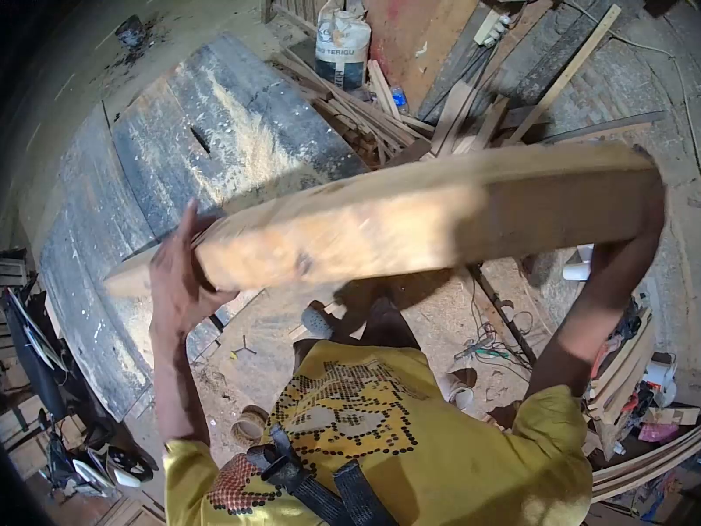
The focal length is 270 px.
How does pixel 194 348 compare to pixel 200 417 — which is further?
pixel 194 348

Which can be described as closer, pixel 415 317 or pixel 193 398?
pixel 193 398

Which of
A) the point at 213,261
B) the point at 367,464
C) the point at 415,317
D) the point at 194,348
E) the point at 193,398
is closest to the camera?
the point at 367,464

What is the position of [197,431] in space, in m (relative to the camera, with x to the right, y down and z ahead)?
(-0.235, 0.252, 0.297)

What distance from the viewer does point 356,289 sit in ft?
4.652

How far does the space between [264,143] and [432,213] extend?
611mm

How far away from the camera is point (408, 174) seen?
193 millimetres

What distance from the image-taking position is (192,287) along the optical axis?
27.5 centimetres

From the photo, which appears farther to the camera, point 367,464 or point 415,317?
point 415,317

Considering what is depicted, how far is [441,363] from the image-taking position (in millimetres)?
1462

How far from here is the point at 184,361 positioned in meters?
0.307

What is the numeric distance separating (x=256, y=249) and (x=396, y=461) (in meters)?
0.233

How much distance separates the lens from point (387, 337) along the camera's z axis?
2.270 ft

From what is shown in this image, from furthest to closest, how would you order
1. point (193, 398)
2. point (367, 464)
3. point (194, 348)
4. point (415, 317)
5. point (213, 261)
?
point (415, 317) > point (194, 348) > point (193, 398) > point (213, 261) > point (367, 464)

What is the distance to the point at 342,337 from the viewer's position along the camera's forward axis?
1.469 metres

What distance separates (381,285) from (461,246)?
1.259 m

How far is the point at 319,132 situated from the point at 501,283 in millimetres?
1415

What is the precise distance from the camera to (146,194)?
24.33 inches

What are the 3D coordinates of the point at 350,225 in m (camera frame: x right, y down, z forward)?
(0.000, -0.028, 0.200)

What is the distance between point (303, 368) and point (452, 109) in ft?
4.153

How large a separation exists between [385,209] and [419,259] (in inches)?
1.99

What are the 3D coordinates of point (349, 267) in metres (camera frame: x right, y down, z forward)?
(-0.001, 0.004, 0.231)

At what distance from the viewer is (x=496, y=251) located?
18.3 centimetres
